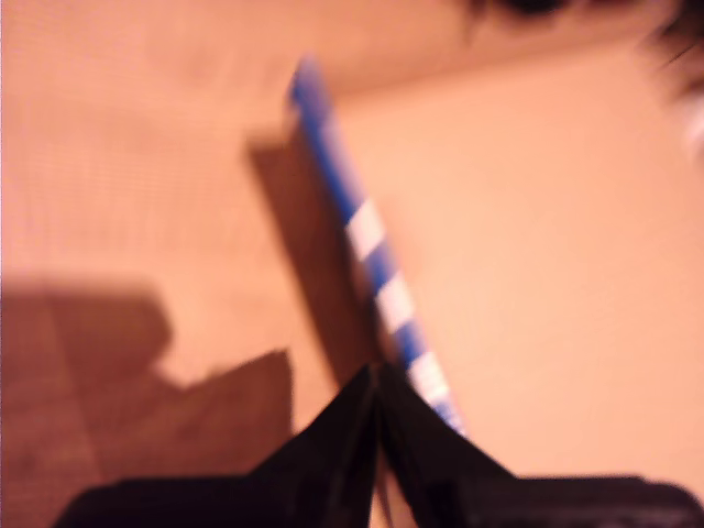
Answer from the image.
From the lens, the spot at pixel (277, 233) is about 24.0 cm away.
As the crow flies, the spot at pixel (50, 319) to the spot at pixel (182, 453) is 6.8 cm.
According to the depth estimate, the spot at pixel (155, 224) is 21.2 cm from the camera.
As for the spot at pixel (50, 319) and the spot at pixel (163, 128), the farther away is the spot at pixel (163, 128).
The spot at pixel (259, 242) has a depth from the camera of 23.3 cm.
